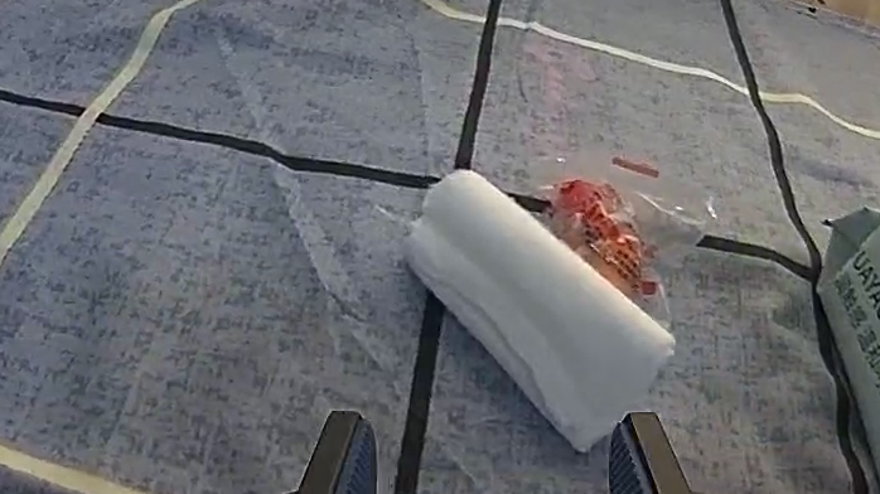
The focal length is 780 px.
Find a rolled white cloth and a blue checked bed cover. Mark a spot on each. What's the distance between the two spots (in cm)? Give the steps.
Rolled white cloth: pixel (535, 324), depth ≈ 25.0 cm
Blue checked bed cover: pixel (87, 349), depth ≈ 22.7 cm
Gap in the image plane ≈ 14.5 cm
Depth gap = 25.0 - 22.7 = 2.3 cm
Distance = √(gap in the image plane² + depth gap²) = √(14.5² + 2.3²) = 14.7 cm
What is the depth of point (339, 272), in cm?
27.2
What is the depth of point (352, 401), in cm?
23.8
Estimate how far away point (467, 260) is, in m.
0.265
